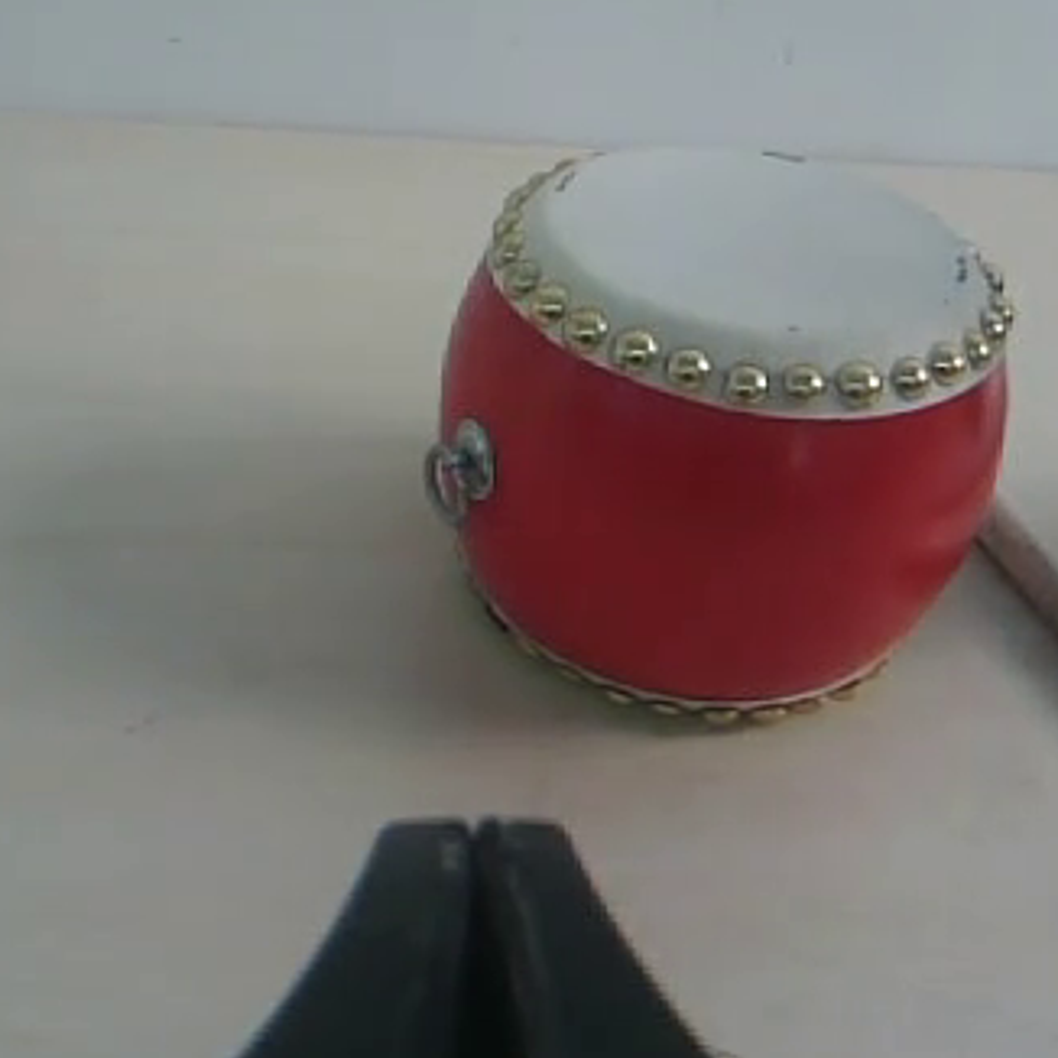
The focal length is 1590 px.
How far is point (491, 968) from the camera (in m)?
0.095
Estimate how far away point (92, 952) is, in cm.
32.6
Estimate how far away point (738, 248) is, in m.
0.374
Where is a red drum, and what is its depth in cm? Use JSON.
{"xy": [725, 430], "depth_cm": 34.1}
